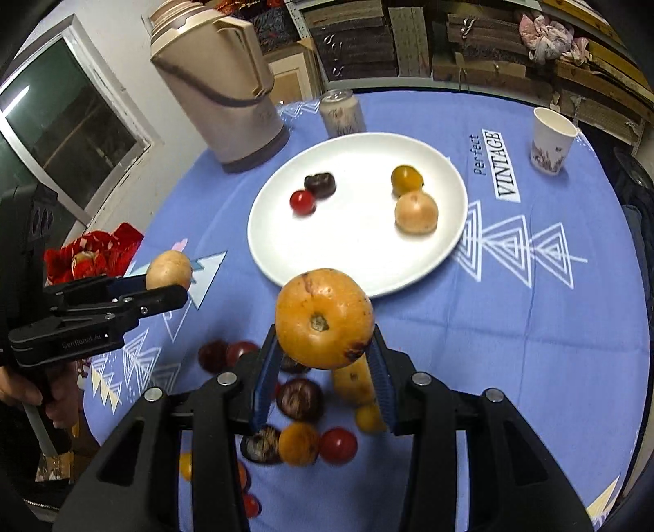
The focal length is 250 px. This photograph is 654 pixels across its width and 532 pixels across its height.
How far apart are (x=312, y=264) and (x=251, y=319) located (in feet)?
0.302

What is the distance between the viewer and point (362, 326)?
0.098 metres

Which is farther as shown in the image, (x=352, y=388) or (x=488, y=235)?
(x=488, y=235)

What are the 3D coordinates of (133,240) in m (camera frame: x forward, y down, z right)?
(0.806, -0.119, -0.776)

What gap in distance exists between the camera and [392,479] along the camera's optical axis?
5.88 inches

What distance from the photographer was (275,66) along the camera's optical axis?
0.985 m

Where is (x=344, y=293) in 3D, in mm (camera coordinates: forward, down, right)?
(100, 10, 9)

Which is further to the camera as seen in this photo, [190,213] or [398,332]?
[190,213]

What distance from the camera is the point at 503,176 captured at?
257mm

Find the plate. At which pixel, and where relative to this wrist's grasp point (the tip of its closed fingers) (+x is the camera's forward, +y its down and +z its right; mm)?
[270, 246], offset (161, -64, -63)

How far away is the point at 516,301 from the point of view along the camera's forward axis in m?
0.187

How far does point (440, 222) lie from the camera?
0.241 metres

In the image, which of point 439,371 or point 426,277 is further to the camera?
point 426,277

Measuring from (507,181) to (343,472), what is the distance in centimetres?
38.1

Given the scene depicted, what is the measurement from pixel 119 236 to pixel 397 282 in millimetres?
1036

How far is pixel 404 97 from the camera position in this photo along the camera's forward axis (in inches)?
16.33

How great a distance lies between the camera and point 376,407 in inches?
6.80

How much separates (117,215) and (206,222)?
1.005 meters

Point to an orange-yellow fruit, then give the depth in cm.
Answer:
(323,317), 9.6 cm
